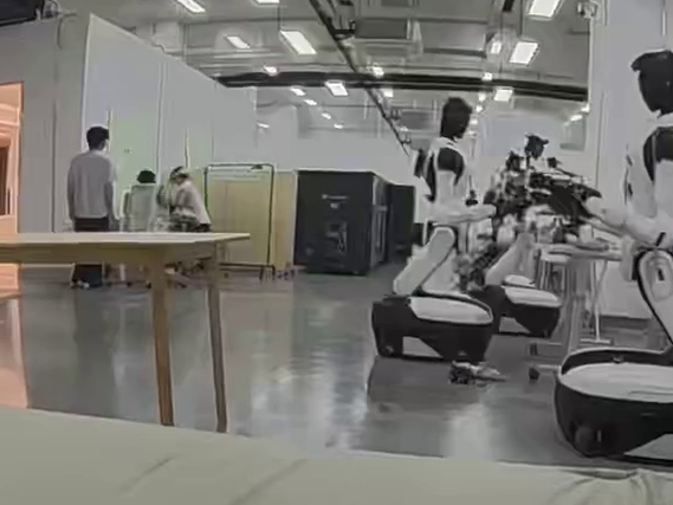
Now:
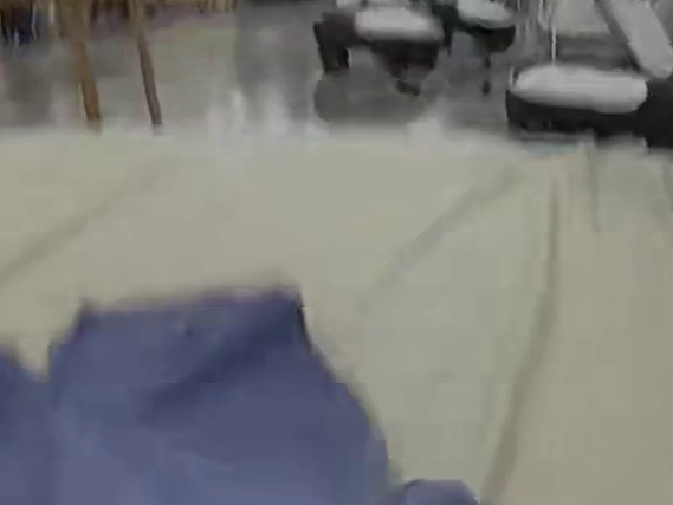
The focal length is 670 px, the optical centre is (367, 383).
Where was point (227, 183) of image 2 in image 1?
out of view
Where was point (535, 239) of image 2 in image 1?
out of view
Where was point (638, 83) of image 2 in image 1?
out of view
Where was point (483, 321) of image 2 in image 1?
out of view
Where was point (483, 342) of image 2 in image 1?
out of view
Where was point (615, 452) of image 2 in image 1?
out of view
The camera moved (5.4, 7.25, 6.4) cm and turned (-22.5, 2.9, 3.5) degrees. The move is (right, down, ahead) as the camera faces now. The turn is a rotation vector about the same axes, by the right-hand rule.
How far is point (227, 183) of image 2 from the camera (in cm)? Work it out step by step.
In image 1: out of view, so can't triangulate
Depth by eye: about 74.5 cm
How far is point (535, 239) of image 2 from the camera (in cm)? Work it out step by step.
In image 1: out of view, so can't triangulate
Depth by eye: about 62.7 cm
